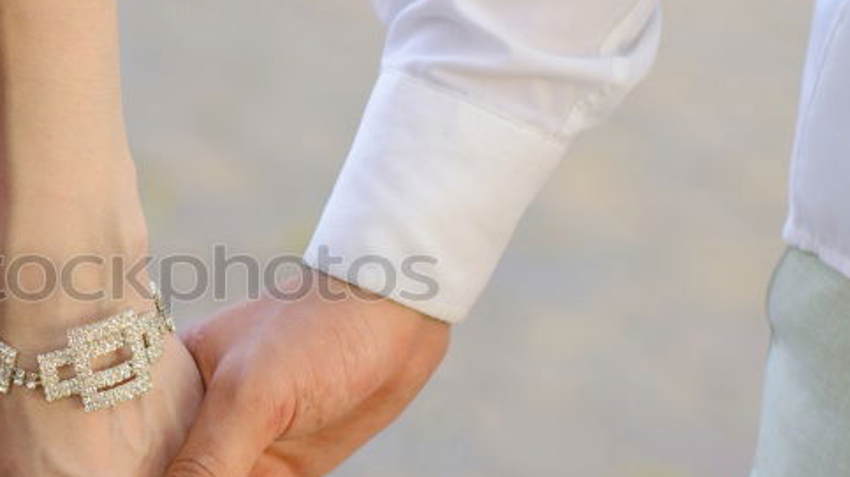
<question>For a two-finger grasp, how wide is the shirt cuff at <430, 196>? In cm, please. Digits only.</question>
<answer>7.6</answer>
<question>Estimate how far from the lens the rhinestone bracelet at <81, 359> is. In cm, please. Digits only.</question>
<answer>90.8</answer>
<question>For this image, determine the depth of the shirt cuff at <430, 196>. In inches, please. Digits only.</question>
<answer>38.9</answer>
